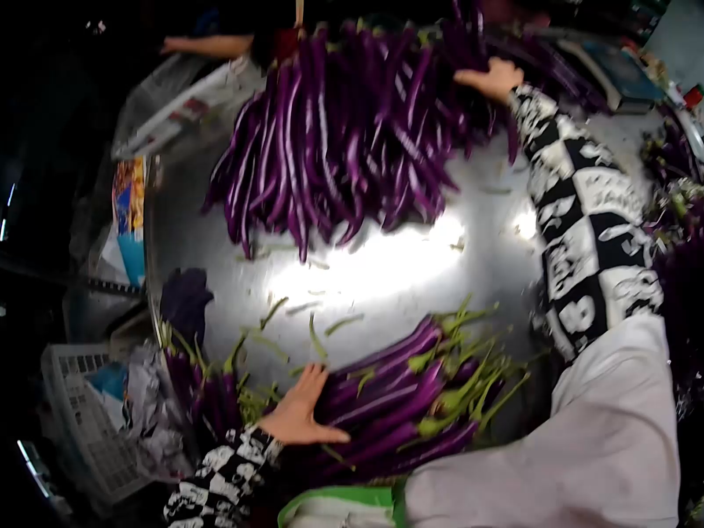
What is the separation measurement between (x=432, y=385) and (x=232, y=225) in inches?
18.56

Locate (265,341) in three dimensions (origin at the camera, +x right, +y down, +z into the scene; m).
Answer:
(-0.177, 0.155, 0.515)

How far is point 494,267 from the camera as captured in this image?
1.518 ft

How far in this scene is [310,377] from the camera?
0.446 m

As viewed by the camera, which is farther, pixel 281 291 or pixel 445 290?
pixel 281 291

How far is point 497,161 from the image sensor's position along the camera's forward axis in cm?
48.2

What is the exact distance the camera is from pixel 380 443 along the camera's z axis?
1.083 ft

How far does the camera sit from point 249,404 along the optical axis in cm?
50.1

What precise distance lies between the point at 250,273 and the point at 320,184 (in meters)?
0.247

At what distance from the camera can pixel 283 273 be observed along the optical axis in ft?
1.731

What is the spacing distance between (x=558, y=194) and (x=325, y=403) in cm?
45.6

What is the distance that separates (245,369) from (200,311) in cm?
16.9

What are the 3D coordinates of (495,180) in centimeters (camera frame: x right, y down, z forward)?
(29.0, -17.3, 47.8)

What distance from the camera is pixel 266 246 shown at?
54.6 centimetres

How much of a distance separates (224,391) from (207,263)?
29.0cm

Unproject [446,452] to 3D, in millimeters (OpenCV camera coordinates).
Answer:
(125, 269, 298)

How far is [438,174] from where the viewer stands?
0.429 metres

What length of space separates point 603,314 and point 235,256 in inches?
24.01

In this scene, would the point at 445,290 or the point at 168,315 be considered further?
the point at 168,315

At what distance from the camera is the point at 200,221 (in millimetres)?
603
